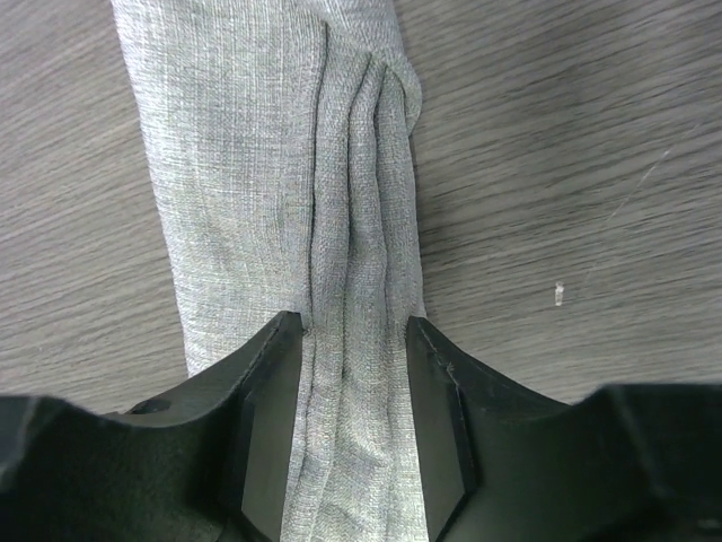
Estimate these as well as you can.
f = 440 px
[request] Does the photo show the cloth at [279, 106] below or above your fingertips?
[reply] above
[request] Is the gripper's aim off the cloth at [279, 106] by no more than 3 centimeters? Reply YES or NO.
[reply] NO
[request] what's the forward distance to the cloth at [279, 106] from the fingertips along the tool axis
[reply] 4.9 centimeters
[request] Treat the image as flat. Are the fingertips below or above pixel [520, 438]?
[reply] above
